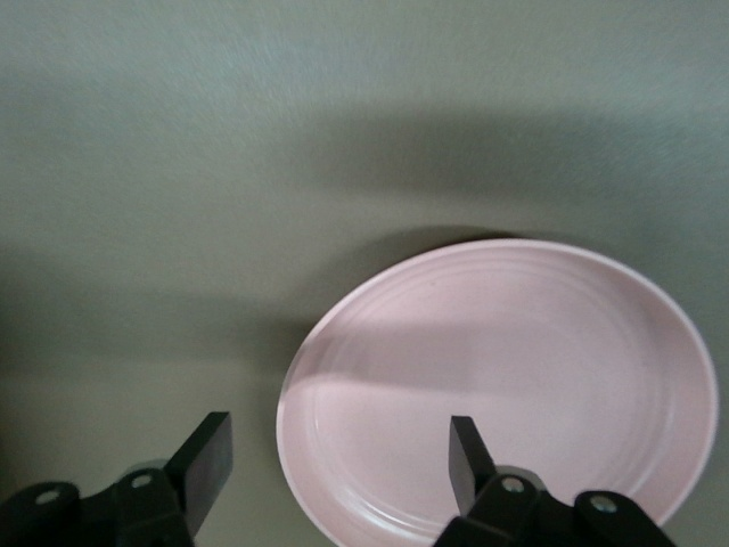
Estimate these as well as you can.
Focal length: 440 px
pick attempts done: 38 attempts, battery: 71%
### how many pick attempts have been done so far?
38 attempts

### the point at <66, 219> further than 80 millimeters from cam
yes

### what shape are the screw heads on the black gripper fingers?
round

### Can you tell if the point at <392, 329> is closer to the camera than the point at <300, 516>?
yes

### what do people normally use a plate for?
it's normally used for serving and eating food.

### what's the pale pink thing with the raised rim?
a plate

